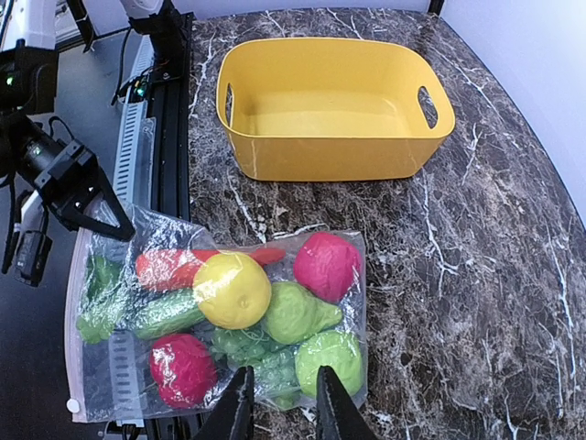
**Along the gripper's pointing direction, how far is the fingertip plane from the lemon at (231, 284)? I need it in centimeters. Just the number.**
16.6

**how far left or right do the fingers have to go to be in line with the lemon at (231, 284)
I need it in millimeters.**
left: 50

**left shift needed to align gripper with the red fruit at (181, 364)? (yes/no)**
Yes

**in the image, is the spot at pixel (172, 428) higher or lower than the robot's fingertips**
Lower

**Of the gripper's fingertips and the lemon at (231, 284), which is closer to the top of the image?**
The lemon at (231, 284)

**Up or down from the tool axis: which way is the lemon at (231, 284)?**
down

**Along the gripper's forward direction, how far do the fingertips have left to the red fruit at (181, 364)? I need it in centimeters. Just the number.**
12.2

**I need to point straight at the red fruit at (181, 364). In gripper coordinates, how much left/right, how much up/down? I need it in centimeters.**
left: 10.0 and down: 15.4

